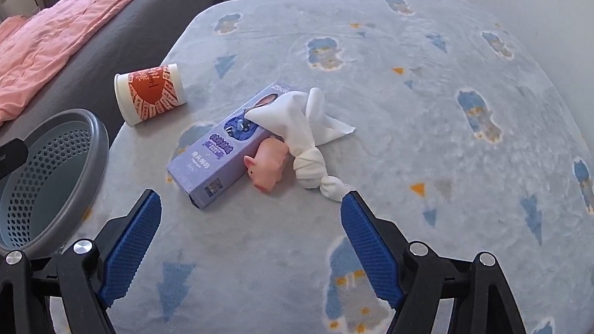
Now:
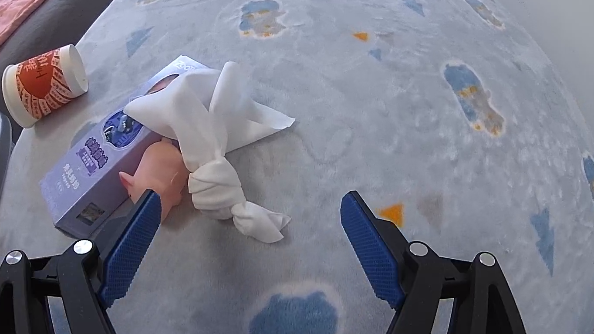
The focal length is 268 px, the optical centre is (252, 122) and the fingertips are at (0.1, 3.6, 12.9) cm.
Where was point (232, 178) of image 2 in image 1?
[321, 160]
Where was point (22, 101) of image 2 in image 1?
[134, 104]
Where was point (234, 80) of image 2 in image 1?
[319, 100]
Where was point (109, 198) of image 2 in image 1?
[230, 176]
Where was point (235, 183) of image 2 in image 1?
[323, 163]
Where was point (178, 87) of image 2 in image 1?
[288, 101]
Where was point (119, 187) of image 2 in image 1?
[240, 167]
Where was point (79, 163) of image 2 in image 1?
[207, 151]
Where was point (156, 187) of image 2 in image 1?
[272, 166]
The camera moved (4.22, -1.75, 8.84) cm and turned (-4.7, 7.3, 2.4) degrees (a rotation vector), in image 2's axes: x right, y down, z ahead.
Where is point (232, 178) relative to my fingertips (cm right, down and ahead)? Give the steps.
In image 1: (321, 160)
Lens distortion: too large to triangulate
Depth by eye ≈ 13.6 cm
Right of the camera = (x − centre x) × depth / focal length = (232 − 252) × 13.6 / 268 = -1.0 cm
Down from the camera = (y − centre y) × depth / focal length = (178 − 122) × 13.6 / 268 = 2.8 cm
Offset = (right, down, depth) − fingertips = (-1.0, 2.8, 13.6) − (0.1, 3.6, 12.9) = (-1.1, -0.8, 0.7) cm
Would the fingertips close on that exact spot? maybe
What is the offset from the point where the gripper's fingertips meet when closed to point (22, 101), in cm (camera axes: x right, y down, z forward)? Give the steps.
In image 1: (134, 104)
Lens distortion: too large to triangulate
Depth by eye ≈ 18.3 cm
Right of the camera ≈ -21.8 cm
Down from the camera ≈ -2.0 cm
Offset = (right, down, depth) − fingertips = (-21.8, -2.0, 18.3) − (0.1, 3.6, 12.9) = (-21.9, -5.6, 5.4) cm
Would the fingertips close on that exact spot? no
